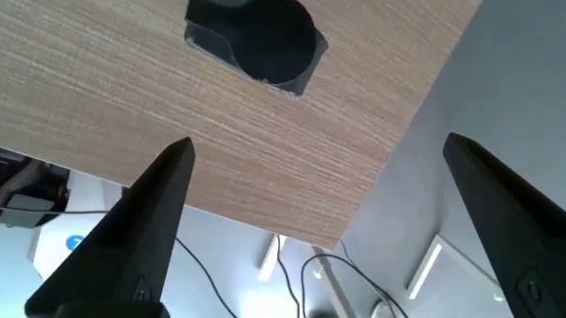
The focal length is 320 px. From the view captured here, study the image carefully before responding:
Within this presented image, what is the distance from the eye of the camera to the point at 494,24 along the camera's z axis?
99.2 centimetres

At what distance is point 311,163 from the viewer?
29.1cm

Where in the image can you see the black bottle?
(260,37)

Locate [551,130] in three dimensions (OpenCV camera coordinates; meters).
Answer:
(1.031, -0.110, 1.185)

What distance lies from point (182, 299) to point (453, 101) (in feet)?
3.829

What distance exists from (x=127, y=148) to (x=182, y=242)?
0.902 meters

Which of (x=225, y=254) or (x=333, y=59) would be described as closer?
(x=333, y=59)

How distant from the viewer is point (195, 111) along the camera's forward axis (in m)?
0.254

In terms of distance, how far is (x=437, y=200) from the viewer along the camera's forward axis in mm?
1200

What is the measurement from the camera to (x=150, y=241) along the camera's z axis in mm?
88

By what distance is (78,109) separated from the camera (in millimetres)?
235

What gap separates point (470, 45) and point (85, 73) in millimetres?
1110

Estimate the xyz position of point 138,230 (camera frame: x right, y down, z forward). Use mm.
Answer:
(-37, 19, 84)

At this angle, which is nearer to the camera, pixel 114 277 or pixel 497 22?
pixel 114 277

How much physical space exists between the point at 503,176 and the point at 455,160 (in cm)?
2.5

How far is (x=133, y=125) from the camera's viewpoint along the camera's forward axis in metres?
0.248

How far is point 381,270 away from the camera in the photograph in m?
1.256

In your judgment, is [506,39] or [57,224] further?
[506,39]
